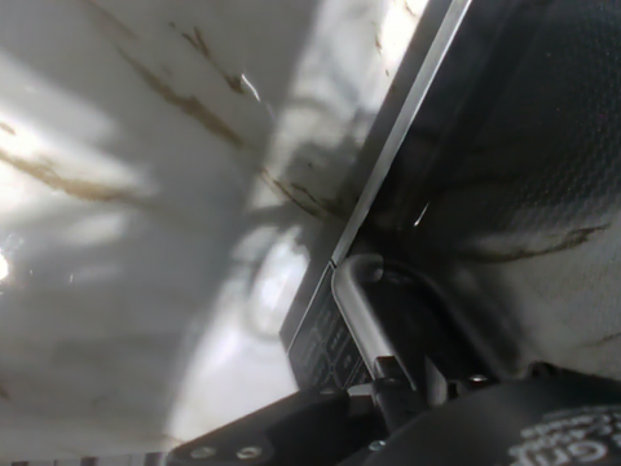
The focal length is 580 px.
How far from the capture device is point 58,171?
0.968ft

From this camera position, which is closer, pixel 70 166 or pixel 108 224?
pixel 70 166

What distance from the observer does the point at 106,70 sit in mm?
274

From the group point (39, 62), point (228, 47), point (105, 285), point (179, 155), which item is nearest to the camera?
point (39, 62)

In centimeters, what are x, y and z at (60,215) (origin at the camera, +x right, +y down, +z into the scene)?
(-13.2, -0.9, 30.9)

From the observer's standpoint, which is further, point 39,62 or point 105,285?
point 105,285

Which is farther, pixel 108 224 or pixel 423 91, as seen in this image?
pixel 108 224

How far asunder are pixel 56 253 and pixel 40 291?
0.094ft

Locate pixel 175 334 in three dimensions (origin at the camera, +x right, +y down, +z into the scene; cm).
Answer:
(-8.8, 6.6, 38.0)

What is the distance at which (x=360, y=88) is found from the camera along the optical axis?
317mm

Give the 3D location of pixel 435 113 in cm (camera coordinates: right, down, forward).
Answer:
(6.1, -5.8, 28.4)

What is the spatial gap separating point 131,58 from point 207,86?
0.04 meters

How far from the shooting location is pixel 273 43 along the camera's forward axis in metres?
0.29

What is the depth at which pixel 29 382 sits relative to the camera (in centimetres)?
36.8

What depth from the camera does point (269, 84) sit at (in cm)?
30.1

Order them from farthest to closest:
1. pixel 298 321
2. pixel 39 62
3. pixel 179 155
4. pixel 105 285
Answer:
pixel 298 321 > pixel 105 285 > pixel 179 155 > pixel 39 62

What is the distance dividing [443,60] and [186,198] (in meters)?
0.15

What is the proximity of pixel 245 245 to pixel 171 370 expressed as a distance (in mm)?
110

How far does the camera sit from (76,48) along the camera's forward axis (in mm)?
265

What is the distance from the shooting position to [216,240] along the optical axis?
13.69 inches

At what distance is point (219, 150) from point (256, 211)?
0.154 feet

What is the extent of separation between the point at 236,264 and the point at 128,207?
0.08 m

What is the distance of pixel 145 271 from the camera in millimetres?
345
